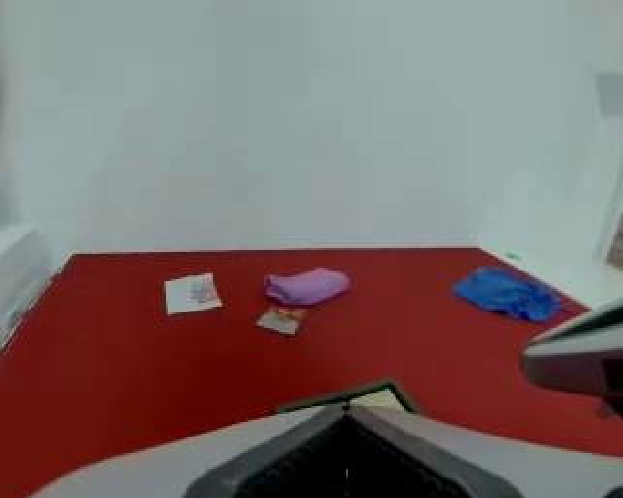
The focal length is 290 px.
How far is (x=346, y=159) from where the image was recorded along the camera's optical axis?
0.693 meters

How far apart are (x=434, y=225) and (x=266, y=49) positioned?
2.154 feet

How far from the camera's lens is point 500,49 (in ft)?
2.321

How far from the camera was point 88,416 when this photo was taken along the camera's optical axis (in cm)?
24.7

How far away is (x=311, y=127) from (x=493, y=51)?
2.074 feet

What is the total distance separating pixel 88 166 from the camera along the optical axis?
519 mm

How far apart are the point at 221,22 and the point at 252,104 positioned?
17.8 cm

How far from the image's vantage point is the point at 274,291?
19.85 inches

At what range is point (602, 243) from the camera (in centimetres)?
116.6

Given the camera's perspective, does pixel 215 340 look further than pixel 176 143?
No

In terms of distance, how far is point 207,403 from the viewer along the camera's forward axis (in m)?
0.295

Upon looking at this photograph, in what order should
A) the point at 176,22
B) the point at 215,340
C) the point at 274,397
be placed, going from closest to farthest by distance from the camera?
1. the point at 274,397
2. the point at 215,340
3. the point at 176,22

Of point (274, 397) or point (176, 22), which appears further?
point (176, 22)

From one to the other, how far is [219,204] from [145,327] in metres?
0.321

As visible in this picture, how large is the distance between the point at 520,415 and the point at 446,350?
14.8cm

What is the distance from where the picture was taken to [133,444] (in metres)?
0.233

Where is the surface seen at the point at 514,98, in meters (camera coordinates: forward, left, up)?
(0.786, -0.654, 0.510)

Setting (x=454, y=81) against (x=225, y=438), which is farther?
(x=454, y=81)

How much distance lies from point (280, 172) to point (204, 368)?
450 millimetres

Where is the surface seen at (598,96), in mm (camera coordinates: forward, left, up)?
(936, -1322, 751)

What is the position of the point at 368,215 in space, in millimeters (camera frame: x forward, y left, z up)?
(768, -149, 89)

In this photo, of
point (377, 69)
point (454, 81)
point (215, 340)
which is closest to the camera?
point (215, 340)

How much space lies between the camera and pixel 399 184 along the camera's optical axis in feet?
2.511
